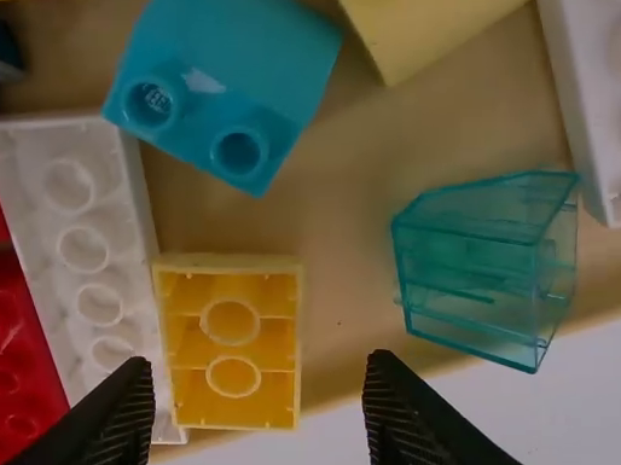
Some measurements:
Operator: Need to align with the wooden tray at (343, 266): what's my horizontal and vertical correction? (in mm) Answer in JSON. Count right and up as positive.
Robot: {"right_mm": 22, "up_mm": 6}
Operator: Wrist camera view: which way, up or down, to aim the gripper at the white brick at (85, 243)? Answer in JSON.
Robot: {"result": "up"}
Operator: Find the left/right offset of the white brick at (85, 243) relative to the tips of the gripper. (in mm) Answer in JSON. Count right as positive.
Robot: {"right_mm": -41}
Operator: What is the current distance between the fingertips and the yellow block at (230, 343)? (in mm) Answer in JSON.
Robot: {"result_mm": 19}
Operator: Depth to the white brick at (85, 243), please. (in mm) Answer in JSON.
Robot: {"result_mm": 110}
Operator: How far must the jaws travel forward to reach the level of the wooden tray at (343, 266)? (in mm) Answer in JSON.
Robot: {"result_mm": 33}
